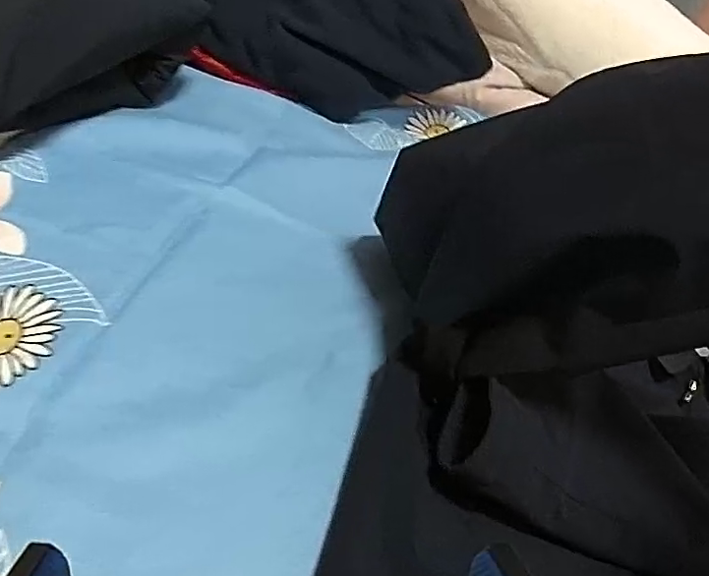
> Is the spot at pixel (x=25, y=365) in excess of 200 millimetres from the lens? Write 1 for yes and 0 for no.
1
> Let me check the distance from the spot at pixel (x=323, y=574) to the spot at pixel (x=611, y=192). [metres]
0.205 metres
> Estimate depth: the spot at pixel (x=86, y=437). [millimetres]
246 millimetres
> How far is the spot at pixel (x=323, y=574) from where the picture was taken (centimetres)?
23.6 centimetres
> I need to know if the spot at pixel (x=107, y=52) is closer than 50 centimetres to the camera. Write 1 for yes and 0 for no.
1
